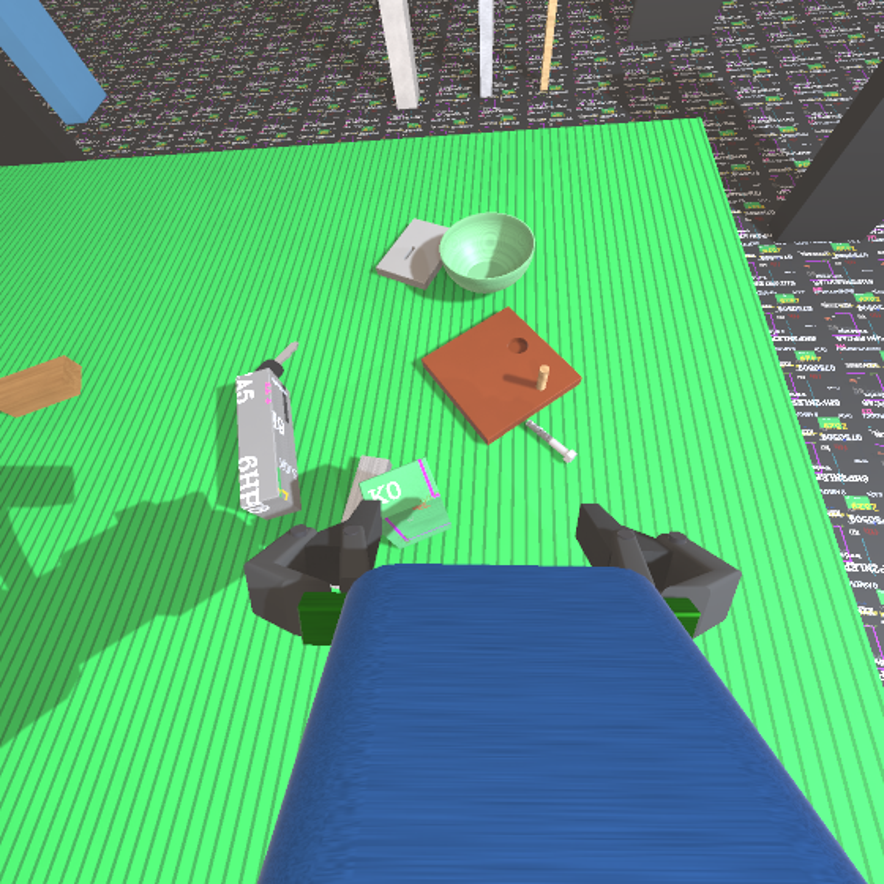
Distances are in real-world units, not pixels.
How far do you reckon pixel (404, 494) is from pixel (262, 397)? 16 centimetres
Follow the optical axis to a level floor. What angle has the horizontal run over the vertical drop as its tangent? 25 degrees
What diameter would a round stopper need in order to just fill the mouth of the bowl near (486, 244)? 8 centimetres
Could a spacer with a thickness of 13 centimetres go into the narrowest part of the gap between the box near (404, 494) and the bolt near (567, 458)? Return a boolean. False
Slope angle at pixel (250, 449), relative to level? 0 degrees
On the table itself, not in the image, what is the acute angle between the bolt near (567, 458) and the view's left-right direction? 47 degrees
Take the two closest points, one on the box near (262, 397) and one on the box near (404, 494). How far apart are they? 7 centimetres
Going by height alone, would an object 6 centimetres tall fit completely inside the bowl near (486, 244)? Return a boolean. False
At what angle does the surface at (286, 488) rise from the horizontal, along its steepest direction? 89 degrees
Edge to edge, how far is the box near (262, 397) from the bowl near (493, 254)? 17 centimetres
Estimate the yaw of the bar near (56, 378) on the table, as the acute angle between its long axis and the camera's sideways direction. 21 degrees
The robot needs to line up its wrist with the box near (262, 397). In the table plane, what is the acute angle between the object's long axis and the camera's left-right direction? 75 degrees
